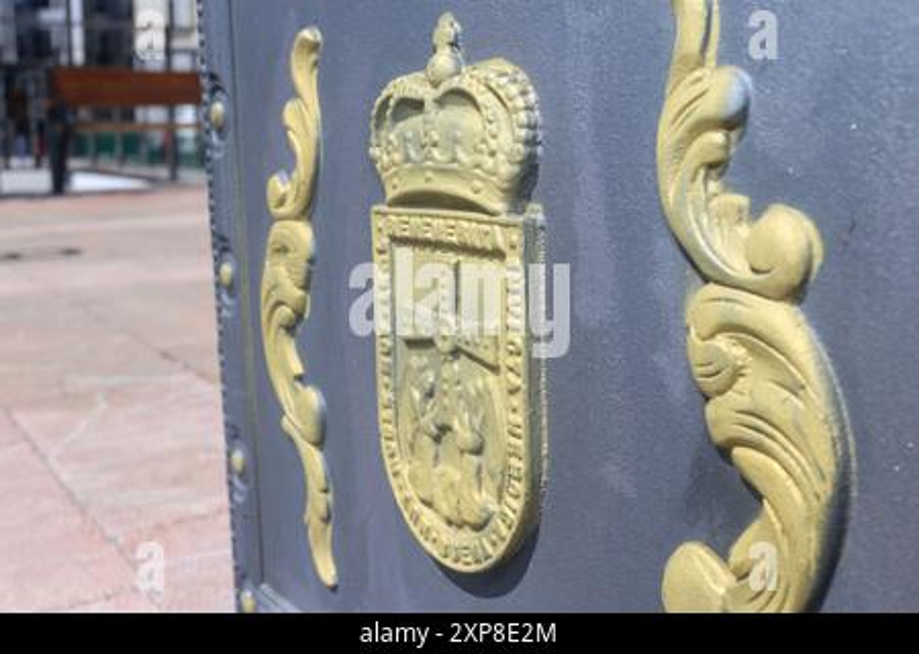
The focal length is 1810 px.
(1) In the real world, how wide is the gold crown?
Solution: Width-wise, the gold crown comes in at 0.073 meters.
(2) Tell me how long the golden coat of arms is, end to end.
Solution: At its longest, the golden coat of arms measures roughly 0.234 meters.
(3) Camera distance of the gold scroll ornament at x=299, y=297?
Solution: The camera is separated from the gold scroll ornament at x=299, y=297 by 0.865 meters.
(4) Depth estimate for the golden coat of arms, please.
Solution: Looking through the camera, the golden coat of arms is about 0.762 meters away.
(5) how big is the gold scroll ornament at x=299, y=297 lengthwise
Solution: In the real world, the longest dimension of the gold scroll ornament at x=299, y=297 is about 0.264 meters.
